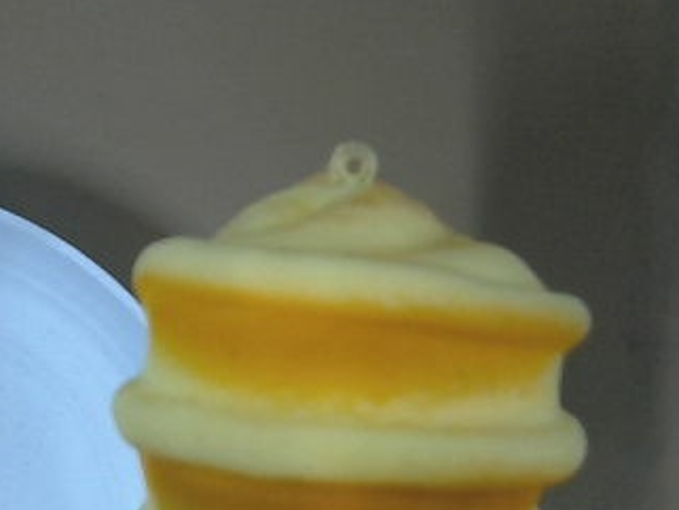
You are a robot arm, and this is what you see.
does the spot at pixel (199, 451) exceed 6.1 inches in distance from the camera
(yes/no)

no

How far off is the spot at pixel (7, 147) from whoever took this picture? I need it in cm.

~27.5 centimeters

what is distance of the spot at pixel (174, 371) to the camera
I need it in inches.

~4.9 inches

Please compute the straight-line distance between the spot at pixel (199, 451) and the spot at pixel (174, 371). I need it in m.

~0.011 meters

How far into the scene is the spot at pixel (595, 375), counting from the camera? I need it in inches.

~11.0 inches

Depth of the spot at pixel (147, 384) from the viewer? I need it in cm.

~12.7 centimeters

